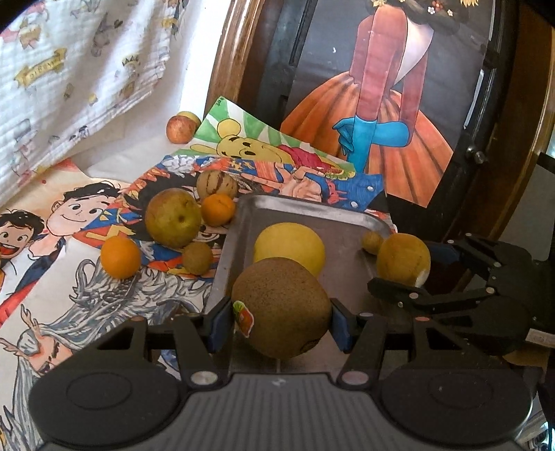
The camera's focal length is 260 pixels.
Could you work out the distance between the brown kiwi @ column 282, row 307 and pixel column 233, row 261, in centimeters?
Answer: 10.6 cm
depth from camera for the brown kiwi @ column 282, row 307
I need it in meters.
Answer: 0.119 m
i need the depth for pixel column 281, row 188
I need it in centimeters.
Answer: 37.5 cm
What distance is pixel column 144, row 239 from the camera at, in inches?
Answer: 8.7 in
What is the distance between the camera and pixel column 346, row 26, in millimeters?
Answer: 555 mm
